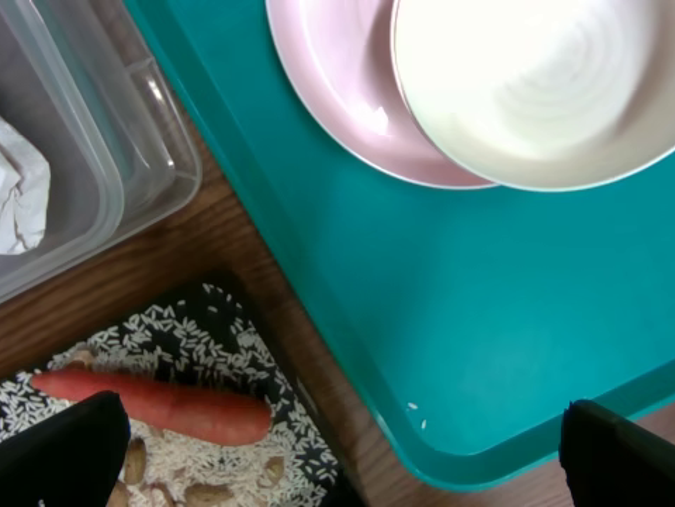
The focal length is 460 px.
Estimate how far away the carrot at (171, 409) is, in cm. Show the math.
Real size ≈ 13.0 cm
Edge pixels: (33, 385), (270, 426)
Size in the image = √((270 - 33)² + (426 - 385)²) = 241 px
Distance = focal length · real size / size in the image = 460 · 13.0 / 241 = 24.8 cm
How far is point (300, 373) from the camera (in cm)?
27.5
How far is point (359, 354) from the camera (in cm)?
26.5
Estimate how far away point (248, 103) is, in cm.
23.2
